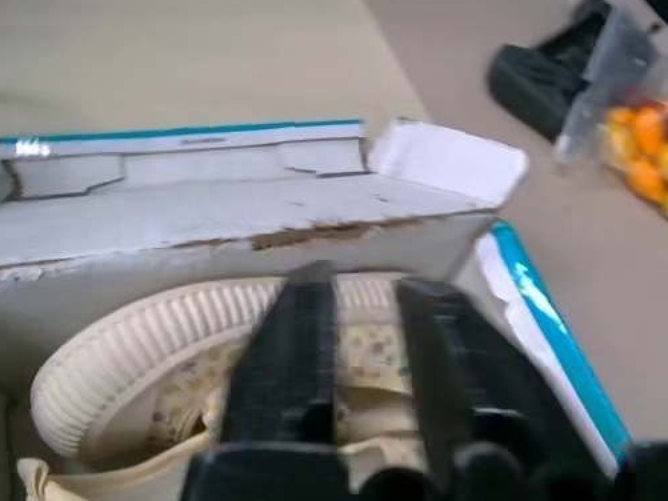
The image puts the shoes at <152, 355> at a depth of 17.3 cm.
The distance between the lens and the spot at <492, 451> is 6.3 cm.
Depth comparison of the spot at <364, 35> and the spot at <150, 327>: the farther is the spot at <364, 35>.
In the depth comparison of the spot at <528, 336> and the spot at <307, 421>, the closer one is the spot at <307, 421>.
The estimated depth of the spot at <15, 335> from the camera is 17.6 cm.
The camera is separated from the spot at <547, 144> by 42.6 cm.
